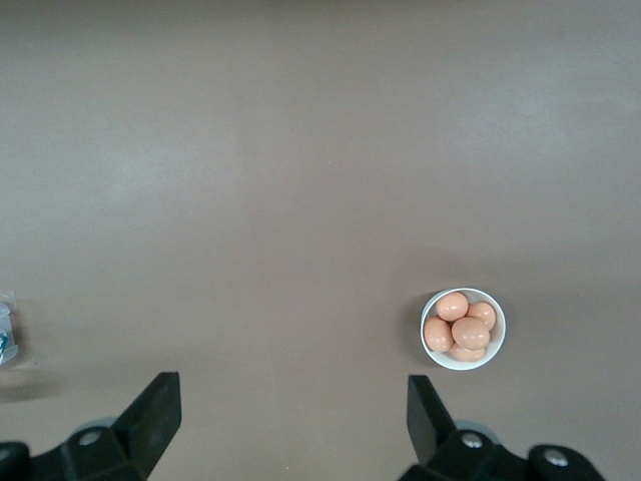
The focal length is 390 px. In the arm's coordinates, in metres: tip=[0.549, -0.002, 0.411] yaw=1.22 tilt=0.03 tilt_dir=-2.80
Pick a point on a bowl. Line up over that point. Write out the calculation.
Bowl: pixel (446, 360)
Where the gripper would land: (318, 257)
Error right in the picture ~ 0.178 m
Error up in the picture ~ -0.144 m
Picture right, in the arm's axes = (cos(yaw), sin(yaw)) = (cos(1.22), sin(1.22)) = (0.344, 0.939)
Picture up, in the arm's axes = (-sin(yaw), cos(yaw)) = (-0.939, 0.344)
Move = error right * picture right + error up * picture up = 0.178 * (0.344, 0.939) + (-0.144) * (-0.939, 0.344) = (0.196, 0.118) m
Goal = tip + move = (0.549, -0.002) + (0.196, 0.118) = (0.745, 0.116) m
Length of the move = sqrt(0.196**2 + 0.118**2) = 0.229 m
Already lined up (within 0.02 m)? 0.229 >= 0.02, so no
